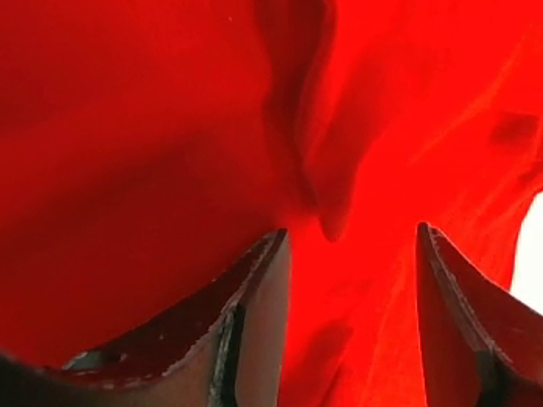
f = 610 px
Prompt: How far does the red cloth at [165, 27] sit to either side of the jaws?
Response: 3.2 cm to the left

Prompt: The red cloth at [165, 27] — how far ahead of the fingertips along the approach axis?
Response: approximately 0.7 cm

